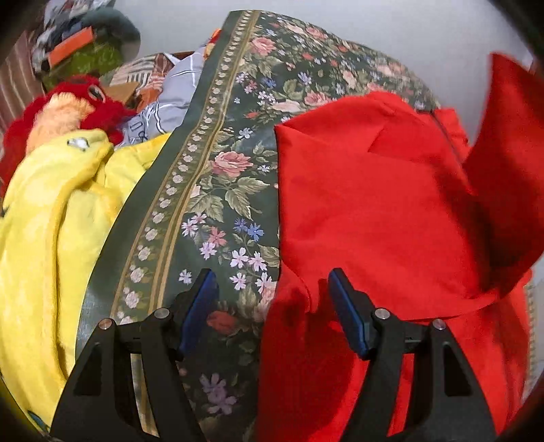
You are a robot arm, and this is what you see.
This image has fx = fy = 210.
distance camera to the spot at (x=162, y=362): 0.048 m
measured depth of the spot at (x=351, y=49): 0.415 m
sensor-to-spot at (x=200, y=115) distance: 0.274 m
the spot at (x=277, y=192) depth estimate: 0.206 m
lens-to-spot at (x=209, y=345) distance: 0.112 m
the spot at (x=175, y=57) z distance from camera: 0.515 m
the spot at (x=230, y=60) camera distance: 0.279 m
